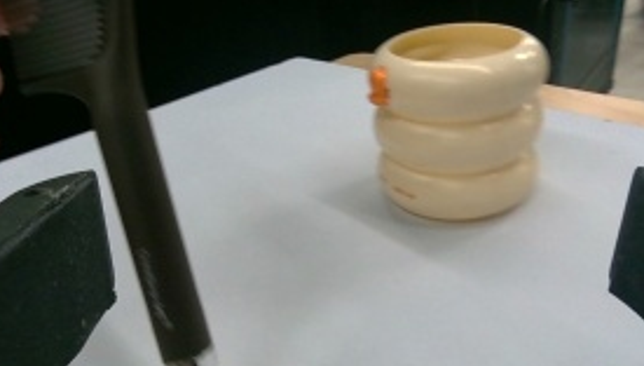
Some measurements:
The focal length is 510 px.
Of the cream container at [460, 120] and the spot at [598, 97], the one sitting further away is the spot at [598, 97].
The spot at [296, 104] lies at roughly 53 cm from the camera.
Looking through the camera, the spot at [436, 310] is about 25 cm away.
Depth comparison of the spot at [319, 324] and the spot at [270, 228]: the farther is the spot at [270, 228].
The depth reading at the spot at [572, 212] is 31 cm.
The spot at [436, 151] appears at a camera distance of 29 cm.
